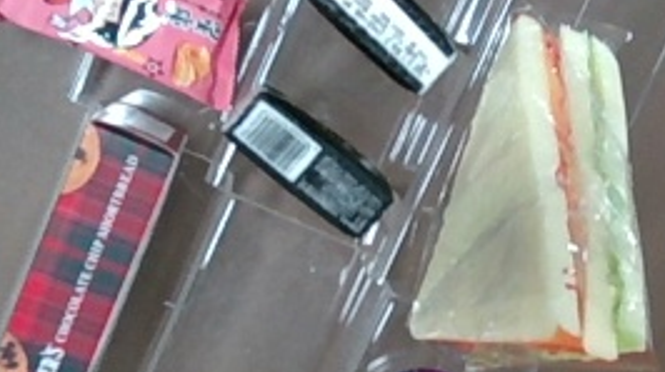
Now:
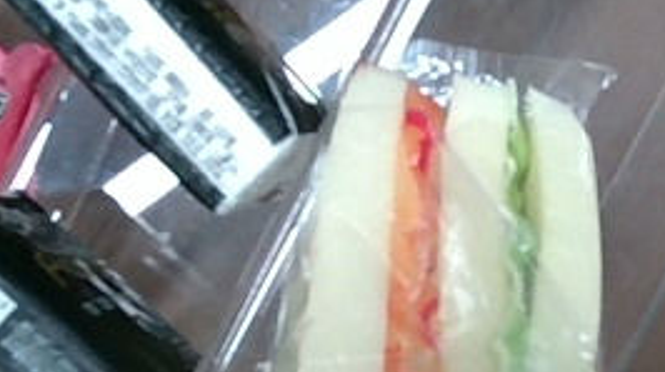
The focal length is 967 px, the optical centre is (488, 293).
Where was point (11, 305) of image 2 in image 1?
[319, 148]
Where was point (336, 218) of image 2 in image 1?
[528, 97]
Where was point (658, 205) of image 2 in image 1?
hidden
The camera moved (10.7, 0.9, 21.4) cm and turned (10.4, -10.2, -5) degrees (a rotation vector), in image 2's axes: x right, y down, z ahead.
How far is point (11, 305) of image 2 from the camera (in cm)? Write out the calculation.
Match in image 1: (319, 148)
Lens distortion: small
Corrected for the turn = (319, 148) rotated by (-10.4, 10.2, 5) degrees = (499, 319)
Shift in x = 499 - 11 = 488 px
Pixels from centre = 499 - 488 = 11 px
Depth = (focal length * move right - pixels from centre * move ahead) / shift = (967 * 10.7 - 11 * 21.4) / 488 = (10346.9 - 235.4) / 488 = 10111.5 / 488 = 20.7 cm
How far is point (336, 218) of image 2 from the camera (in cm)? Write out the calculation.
Match in image 1: (528, 97)
Lens distortion: small
Corrected for the turn = (528, 97) rotated by (-10.4, 10.2, 5) degrees = (711, 285)
Shift in x = 711 - 336 = 375 px
Pixels from centre = 711 - 488 = 223 px
Depth = (focal length * move right - pixels from centre * move ahead) / shift = (967 * 10.7 - 223 * 21.4) / 375 = (10346.9 - 4772.2) / 375 = 5574.7 / 375 = 14.9 cm
